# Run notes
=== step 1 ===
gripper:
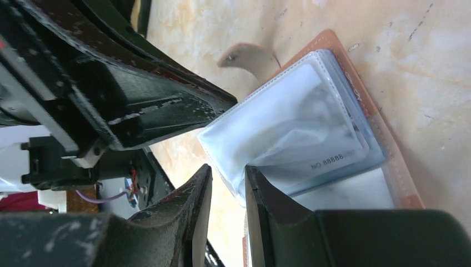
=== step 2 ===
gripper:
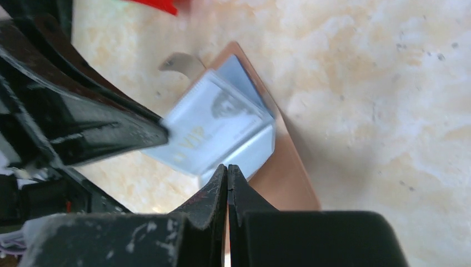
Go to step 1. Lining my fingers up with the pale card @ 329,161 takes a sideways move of 2 inches right.
